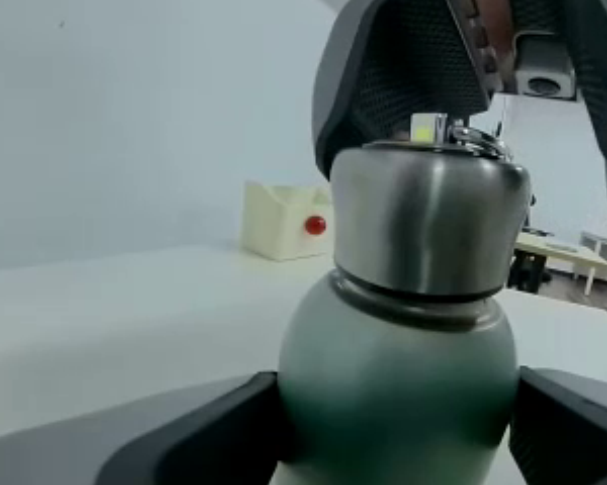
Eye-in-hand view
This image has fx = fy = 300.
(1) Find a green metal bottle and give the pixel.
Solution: x=395, y=409
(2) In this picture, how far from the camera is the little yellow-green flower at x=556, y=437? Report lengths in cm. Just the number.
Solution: No little yellow-green flower visible.
